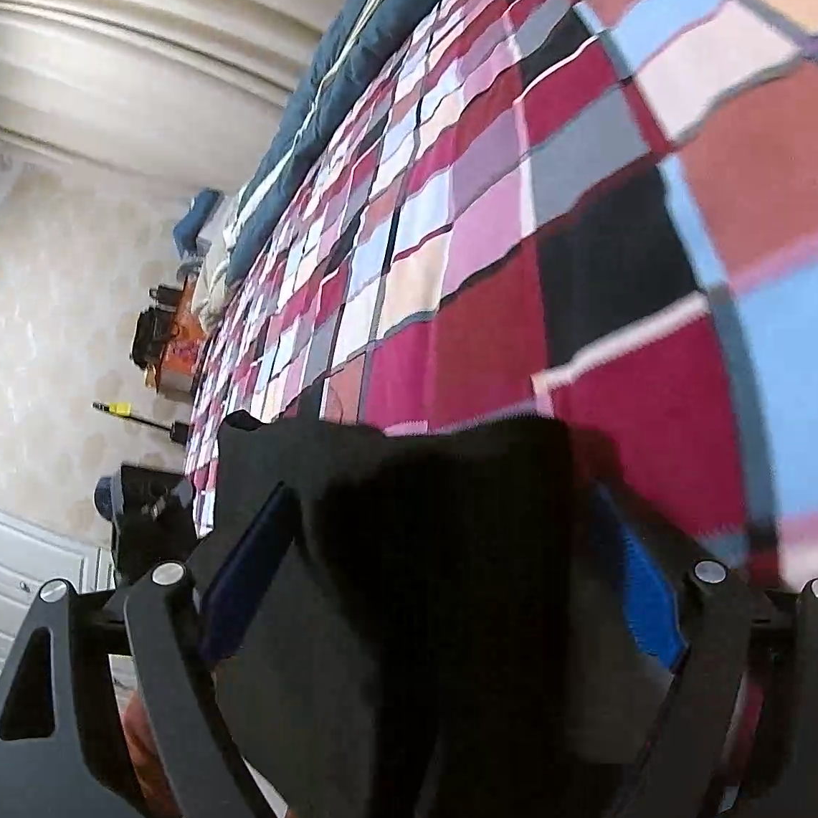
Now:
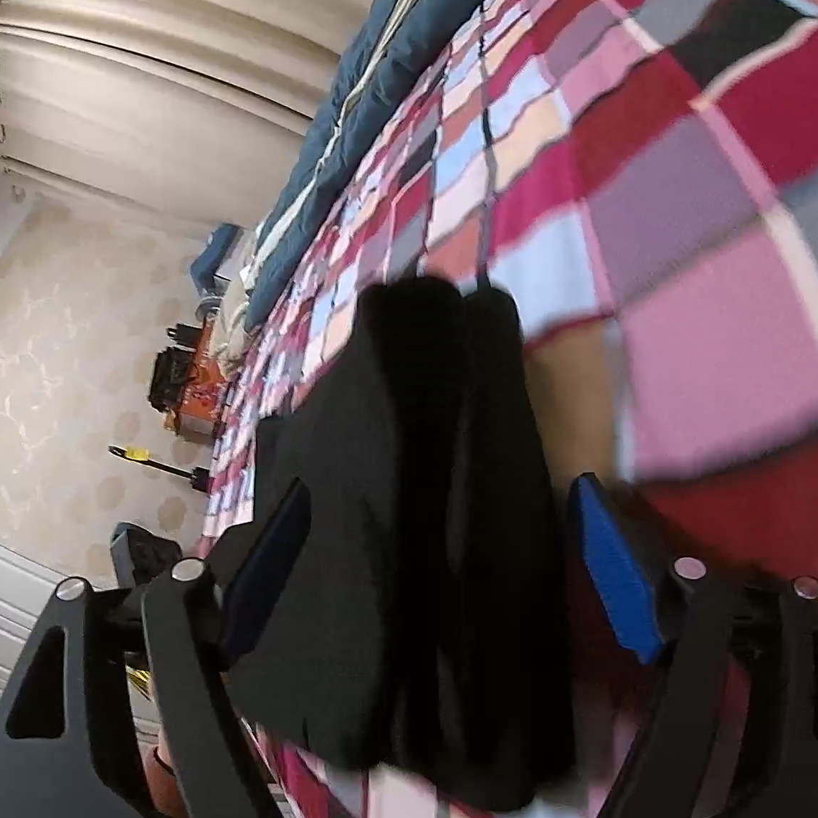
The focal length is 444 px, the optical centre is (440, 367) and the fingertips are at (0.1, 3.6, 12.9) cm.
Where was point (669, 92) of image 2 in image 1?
[506, 95]
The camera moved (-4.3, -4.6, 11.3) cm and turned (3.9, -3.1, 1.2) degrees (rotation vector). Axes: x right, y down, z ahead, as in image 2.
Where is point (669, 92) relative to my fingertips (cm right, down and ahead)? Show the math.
In image 1: (506, 95)
Lens distortion: too large to triangulate
Depth ≈ 14.5 cm
Right of the camera ≈ 9.9 cm
Down from the camera ≈ -11.9 cm
Offset = (right, down, depth) - fingertips = (9.9, -11.9, 14.5) - (0.1, 3.6, 12.9) = (9.8, -15.5, 1.6) cm
Would the fingertips close on that exact spot? no
